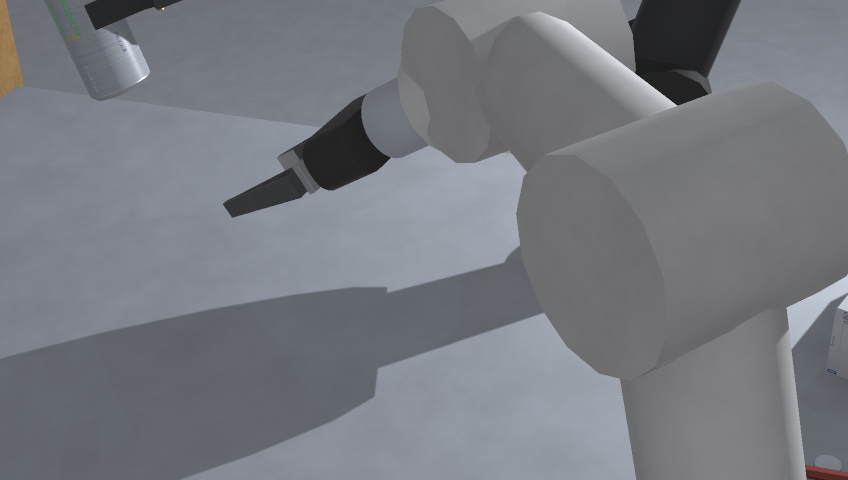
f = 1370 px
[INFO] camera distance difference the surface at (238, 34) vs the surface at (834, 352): 249.6 centimeters
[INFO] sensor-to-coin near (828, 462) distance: 97.8 centimeters
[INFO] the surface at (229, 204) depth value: 102.2 centimeters
